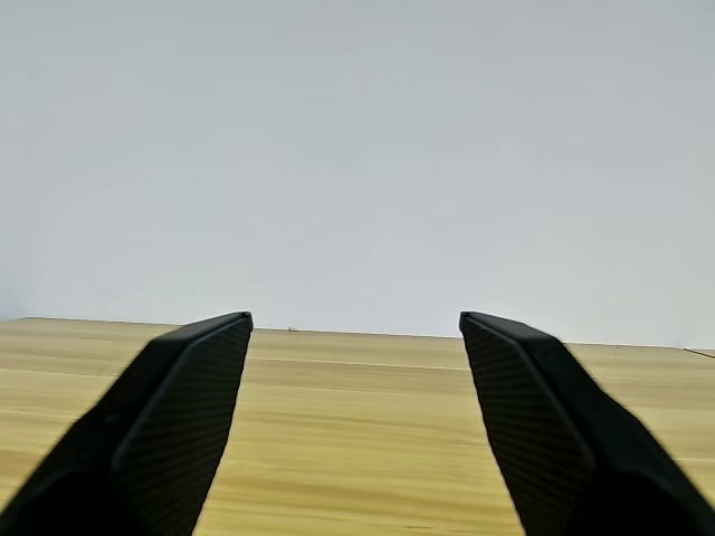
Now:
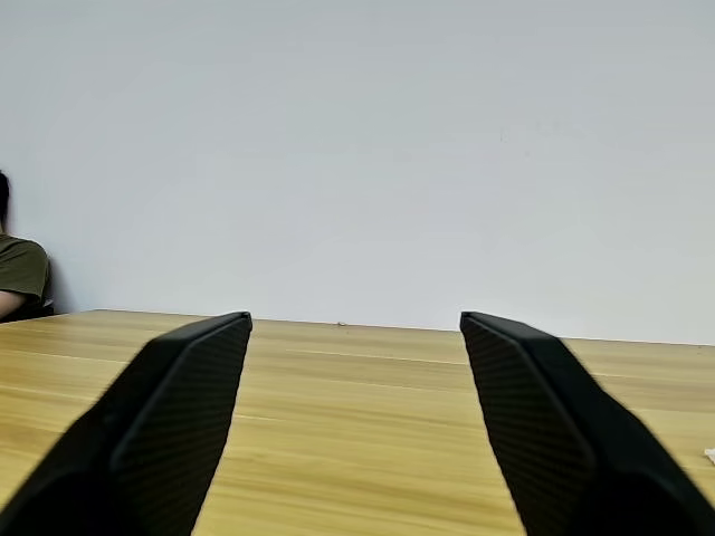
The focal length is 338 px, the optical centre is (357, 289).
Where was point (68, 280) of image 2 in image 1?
out of view
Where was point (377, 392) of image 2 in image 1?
[315, 395]
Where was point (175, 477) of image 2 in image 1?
on the gripper
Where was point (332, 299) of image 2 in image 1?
[283, 305]
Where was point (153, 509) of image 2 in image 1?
on the gripper
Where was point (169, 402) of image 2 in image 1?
on the gripper
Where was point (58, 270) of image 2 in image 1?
out of view
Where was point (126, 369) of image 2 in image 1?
on the gripper
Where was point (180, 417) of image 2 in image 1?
on the gripper
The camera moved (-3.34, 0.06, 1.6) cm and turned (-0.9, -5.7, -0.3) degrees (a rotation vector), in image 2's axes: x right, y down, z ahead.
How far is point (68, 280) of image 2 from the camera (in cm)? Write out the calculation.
Match in image 1: out of view, so can't triangulate
Estimated depth ~ 86.0 cm
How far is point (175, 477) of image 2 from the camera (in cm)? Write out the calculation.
Match in image 1: it moves with the camera, so can't triangulate
Estimated depth ~ 6.3 cm
